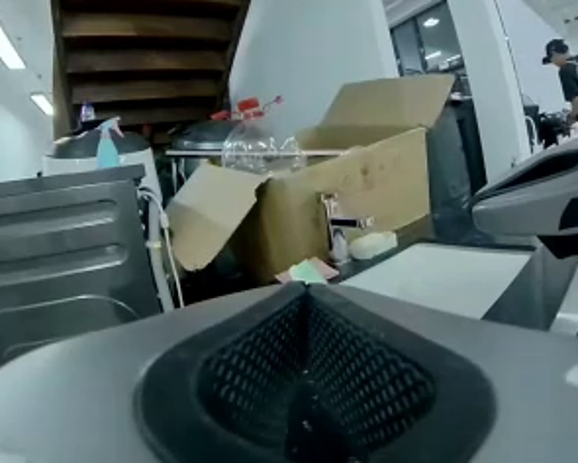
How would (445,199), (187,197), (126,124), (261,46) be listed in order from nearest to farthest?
(187,197) → (445,199) → (261,46) → (126,124)

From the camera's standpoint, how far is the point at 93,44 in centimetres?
139.8

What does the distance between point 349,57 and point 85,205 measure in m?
1.192

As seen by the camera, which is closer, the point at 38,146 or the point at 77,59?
the point at 77,59

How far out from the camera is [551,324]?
282 mm

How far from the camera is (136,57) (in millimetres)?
1591

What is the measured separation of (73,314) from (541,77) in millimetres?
6617

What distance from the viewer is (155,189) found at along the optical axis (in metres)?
1.323

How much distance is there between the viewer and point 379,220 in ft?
2.591

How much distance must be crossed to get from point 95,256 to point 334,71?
1.252 metres

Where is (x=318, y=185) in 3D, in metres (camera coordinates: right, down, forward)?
(0.067, -0.103, 0.665)

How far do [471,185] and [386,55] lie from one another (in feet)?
3.530

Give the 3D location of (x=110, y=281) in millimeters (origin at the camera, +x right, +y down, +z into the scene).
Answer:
(-373, 120, 596)

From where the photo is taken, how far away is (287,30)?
145.5cm

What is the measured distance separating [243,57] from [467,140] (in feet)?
5.628

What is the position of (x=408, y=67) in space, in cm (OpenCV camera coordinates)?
(258.9, -338.9, 532.1)

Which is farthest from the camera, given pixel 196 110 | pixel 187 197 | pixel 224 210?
pixel 196 110

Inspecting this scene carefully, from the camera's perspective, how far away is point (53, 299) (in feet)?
1.768

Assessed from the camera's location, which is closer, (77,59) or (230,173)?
(230,173)

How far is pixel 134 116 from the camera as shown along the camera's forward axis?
6.433 ft

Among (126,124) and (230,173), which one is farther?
(126,124)

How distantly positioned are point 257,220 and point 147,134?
1.761 meters

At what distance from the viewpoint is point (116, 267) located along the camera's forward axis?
0.600 meters
